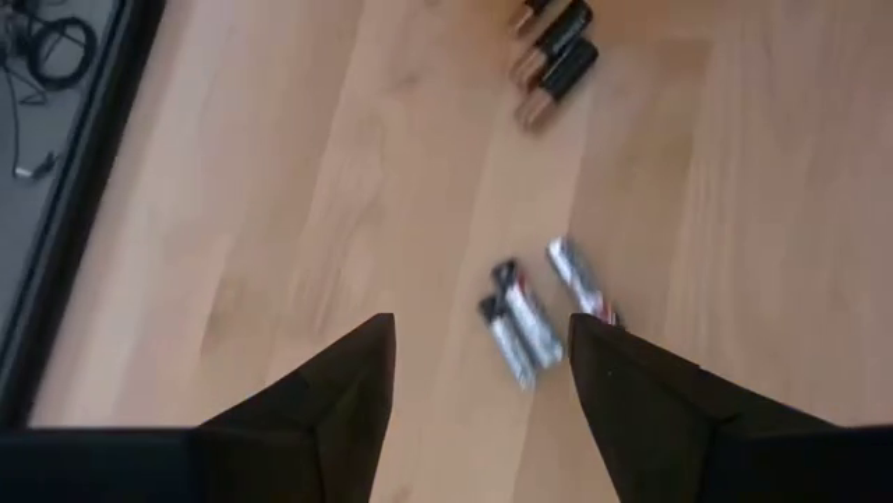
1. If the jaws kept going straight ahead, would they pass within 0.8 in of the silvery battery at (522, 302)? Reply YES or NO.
NO
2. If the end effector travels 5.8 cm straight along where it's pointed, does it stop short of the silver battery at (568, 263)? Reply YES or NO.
YES
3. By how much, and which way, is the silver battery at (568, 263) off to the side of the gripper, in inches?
It comes to 1.7 in to the right.
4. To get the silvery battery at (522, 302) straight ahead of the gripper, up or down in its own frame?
The gripper should go down.
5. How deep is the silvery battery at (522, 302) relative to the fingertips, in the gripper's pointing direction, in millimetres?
Something like 86 mm.
